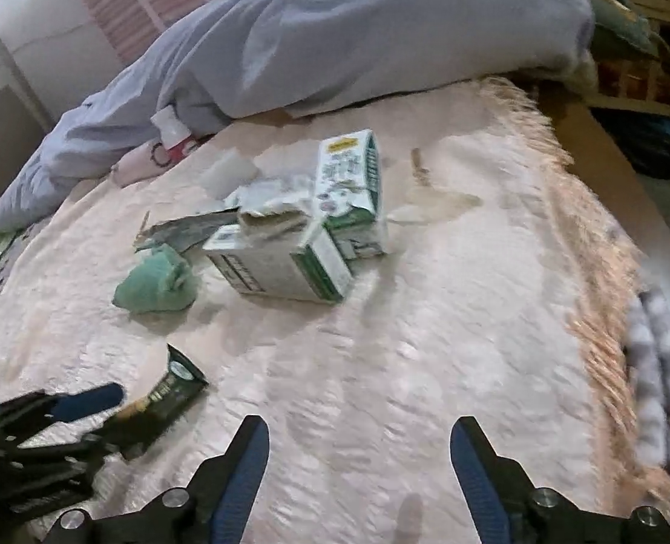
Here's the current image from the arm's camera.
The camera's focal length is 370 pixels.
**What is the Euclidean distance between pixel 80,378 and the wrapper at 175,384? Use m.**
0.189

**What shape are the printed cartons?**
They are rectangular boxes with flat sides.

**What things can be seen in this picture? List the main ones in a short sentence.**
There are two white and green cartons, a crumpled teal bundle, a dark packet, some crumpled wrappers, a fringed pale blanket, a grey-blue cover and black gripper fingers.

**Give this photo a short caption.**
Robot grippers over a littered bed

